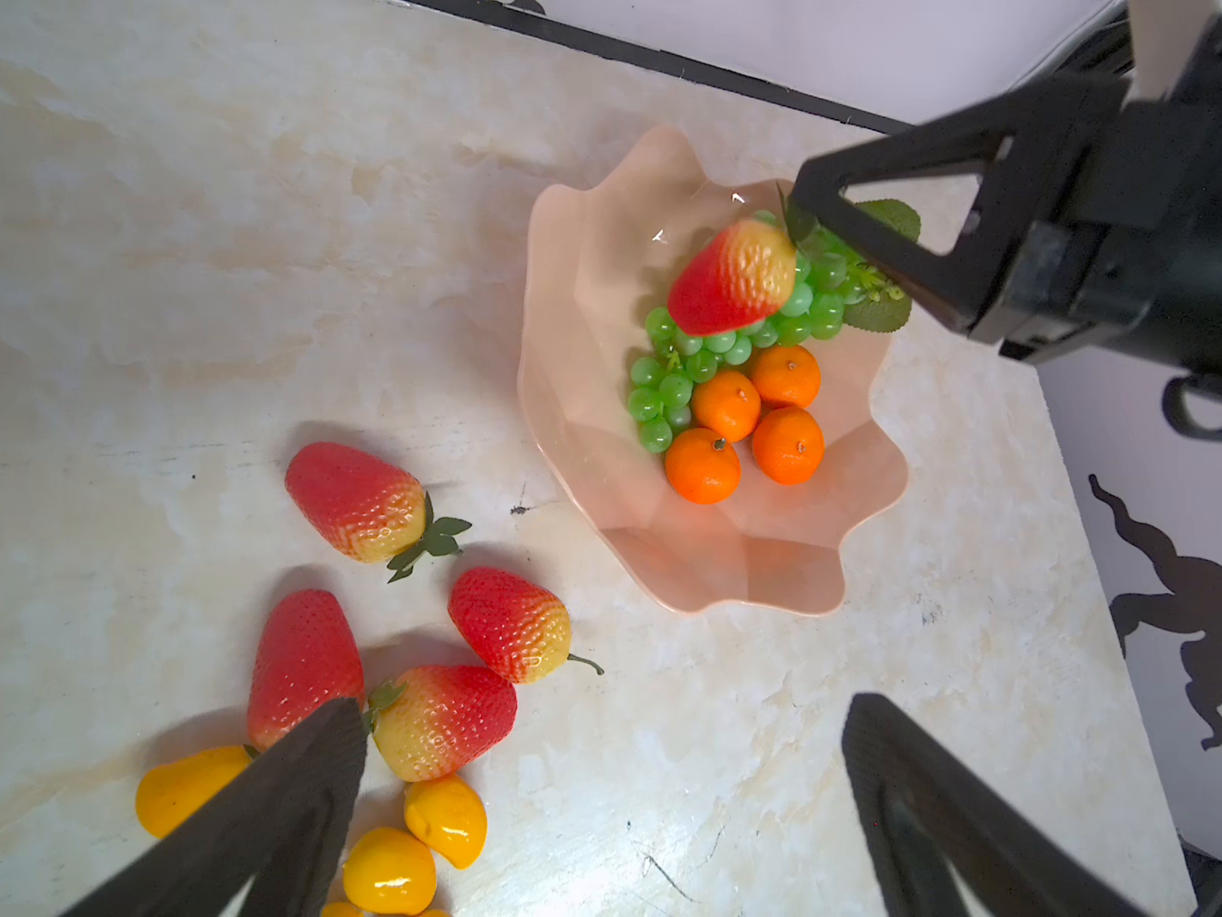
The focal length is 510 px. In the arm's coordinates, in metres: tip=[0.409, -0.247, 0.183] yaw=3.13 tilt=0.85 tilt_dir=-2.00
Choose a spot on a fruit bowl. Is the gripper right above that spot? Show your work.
Fruit bowl: at (752, 549)
Spot straight below the gripper: (446, 655)
Error right in the picture ~ 0.157 m
Error up in the picture ~ 0.048 m
Picture right, in the arm's axes = (cos(yaw), sin(yaw)) = (cos(3.13), sin(3.13)) = (-1.000, 0.012)
Picture up, in the arm's axes = (-sin(yaw), cos(yaw)) = (-0.012, -1.000)
Move = error right * picture right + error up * picture up = 0.157 * (-1.000, 0.012) + 0.048 * (-0.012, -1.000) = (-0.158, -0.046) m
Goal = tip + move = (0.409, -0.247) + (-0.158, -0.046) = (0.251, -0.293) m
Distance to move = sqrt((-0.158)**2 + (-0.046)**2) = 0.165 m
Lined up (within 0.02 m)? 0.165 >= 0.02, so no
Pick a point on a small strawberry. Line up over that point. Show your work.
Small strawberry: at (441, 711)
Spot straight below the gripper: (446, 655)
Error right in the picture ~ -0.005 m
Error up in the picture ~ -0.018 m
Picture right, in the arm's axes = (cos(yaw), sin(yaw)) = (cos(3.13), sin(3.13)) = (-1.000, 0.012)
Picture up, in the arm's axes = (-sin(yaw), cos(yaw)) = (-0.012, -1.000)
Move = error right * picture right + error up * picture up = -0.005 * (-1.000, 0.012) + (-0.018) * (-0.012, -1.000) = (0.005, 0.018) m
Goal = tip + move = (0.409, -0.247) + (0.005, 0.018) = (0.414, -0.229) m
Distance to move = sqrt(0.005**2 + 0.018**2) = 0.019 m
Lined up already (within 0.02 m)? 0.019 < 0.02, so yes
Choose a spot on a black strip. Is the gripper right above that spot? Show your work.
Black strip: at (573, 43)
Spot straight below the gripper: (446, 655)
Error right in the picture ~ 0.060 m
Error up in the picture ~ 0.389 m
Picture right, in the arm's axes = (cos(yaw), sin(yaw)) = (cos(3.13), sin(3.13)) = (-1.000, 0.012)
Picture up, in the arm's axes = (-sin(yaw), cos(yaw)) = (-0.012, -1.000)
Move = error right * picture right + error up * picture up = 0.060 * (-1.000, 0.012) + 0.389 * (-0.012, -1.000) = (-0.065, -0.388) m
Goal = tip + move = (0.409, -0.247) + (-0.065, -0.388) = (0.344, -0.635) m
Distance to move = sqrt((-0.065)**2 + (-0.388)**2) = 0.393 m
Lined up (within 0.02 m)? 0.393 >= 0.02, so no
